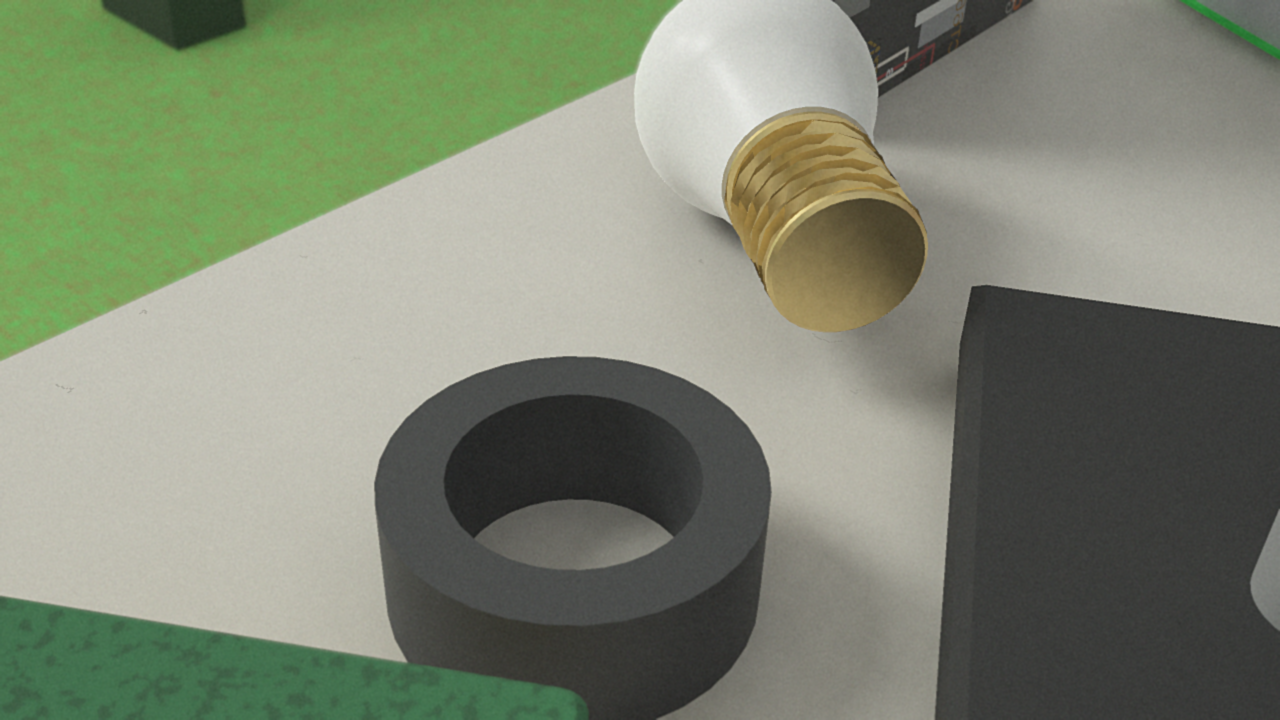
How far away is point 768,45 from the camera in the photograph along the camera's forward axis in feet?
0.752

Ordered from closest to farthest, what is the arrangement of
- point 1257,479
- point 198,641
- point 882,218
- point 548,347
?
point 198,641, point 1257,479, point 882,218, point 548,347

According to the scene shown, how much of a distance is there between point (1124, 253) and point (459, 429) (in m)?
0.135

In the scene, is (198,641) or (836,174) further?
(836,174)

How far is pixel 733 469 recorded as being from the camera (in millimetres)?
176

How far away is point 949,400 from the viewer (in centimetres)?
21.8

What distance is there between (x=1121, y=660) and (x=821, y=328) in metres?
0.074

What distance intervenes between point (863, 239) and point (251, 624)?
0.100m

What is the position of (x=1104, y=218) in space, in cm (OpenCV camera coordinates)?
(8.7, -2.6, 26.3)

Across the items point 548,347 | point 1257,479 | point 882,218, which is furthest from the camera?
point 548,347

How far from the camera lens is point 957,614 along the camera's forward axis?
163 millimetres

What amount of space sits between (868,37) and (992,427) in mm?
120

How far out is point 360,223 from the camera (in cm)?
25.4

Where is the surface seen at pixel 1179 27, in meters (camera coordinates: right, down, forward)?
(0.127, -0.078, 0.333)

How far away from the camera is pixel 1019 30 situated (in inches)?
12.94

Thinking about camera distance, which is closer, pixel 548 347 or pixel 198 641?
pixel 198 641

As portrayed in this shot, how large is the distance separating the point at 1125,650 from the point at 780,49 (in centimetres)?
11.4

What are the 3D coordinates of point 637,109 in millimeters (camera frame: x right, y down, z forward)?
(0, -44, 246)

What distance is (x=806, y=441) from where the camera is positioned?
21.0cm

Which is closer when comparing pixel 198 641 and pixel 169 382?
pixel 198 641

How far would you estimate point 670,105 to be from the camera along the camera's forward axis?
0.235 m

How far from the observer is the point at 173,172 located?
1.656m

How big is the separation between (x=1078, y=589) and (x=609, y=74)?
1.778 metres
